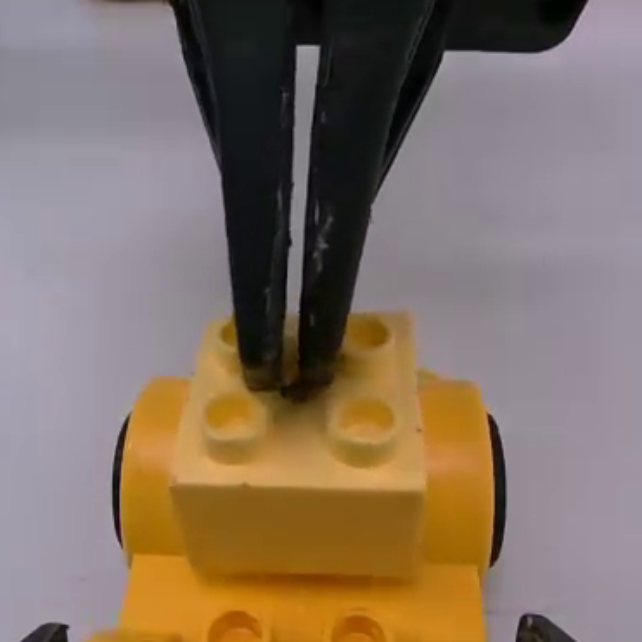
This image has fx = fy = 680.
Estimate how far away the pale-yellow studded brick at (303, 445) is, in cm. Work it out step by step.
Real size ≈ 3.1 cm
Edge pixels: (177, 445), (423, 445)
Size in pixels = 423 - 177 = 246 px
Depth = focal length × real size / size in pixels = 680 × 3.1 / 246 = 8.6 cm
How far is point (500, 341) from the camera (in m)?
0.16
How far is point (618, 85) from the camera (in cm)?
25.1
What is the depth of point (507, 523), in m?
0.13
